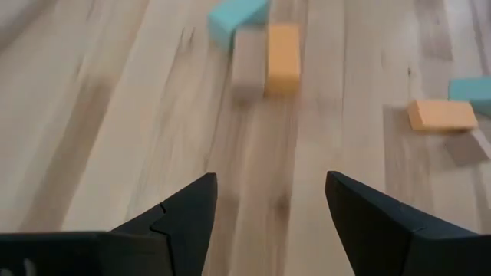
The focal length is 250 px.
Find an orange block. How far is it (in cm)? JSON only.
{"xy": [435, 115], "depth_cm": 24.2}
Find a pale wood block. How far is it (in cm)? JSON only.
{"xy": [249, 50], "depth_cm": 23.2}
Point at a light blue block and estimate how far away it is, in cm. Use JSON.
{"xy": [235, 14], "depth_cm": 23.7}
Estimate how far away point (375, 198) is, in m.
0.08
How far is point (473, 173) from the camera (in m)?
0.24
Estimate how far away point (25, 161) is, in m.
0.20
